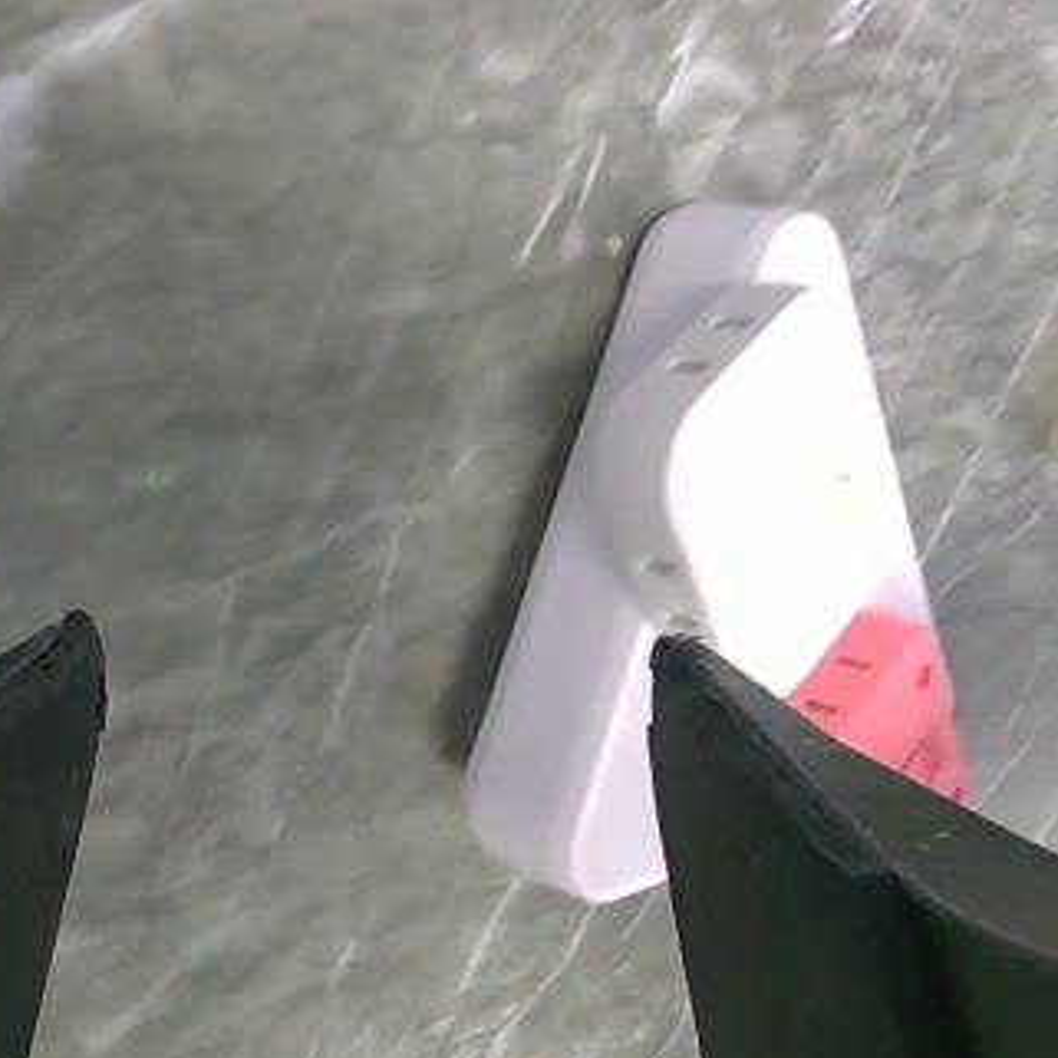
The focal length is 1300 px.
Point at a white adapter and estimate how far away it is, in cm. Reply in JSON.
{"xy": [733, 505], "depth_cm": 21.3}
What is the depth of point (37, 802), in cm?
12.6
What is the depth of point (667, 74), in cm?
25.0
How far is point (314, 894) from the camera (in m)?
0.268
